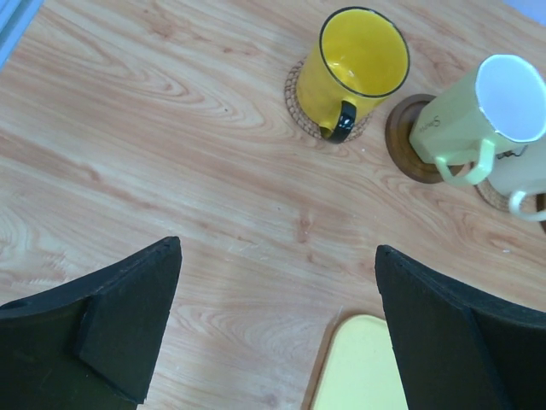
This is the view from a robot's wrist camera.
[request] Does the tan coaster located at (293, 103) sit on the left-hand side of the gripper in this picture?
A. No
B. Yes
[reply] A.
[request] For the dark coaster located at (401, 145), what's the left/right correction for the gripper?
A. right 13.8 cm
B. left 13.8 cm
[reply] A.
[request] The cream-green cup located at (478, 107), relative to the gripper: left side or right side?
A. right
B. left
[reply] A.
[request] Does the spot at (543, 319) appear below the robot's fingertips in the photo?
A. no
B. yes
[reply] B.
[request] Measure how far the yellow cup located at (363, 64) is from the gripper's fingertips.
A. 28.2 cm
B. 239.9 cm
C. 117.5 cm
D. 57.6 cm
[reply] A.
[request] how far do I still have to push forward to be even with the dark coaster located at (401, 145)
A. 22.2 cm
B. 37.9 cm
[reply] A.
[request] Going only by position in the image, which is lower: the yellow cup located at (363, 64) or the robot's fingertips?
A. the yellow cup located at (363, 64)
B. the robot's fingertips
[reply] B.
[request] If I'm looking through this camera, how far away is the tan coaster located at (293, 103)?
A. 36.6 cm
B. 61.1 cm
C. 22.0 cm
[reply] A.
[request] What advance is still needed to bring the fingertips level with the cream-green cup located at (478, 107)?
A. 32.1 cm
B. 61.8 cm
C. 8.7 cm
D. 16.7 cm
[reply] D.
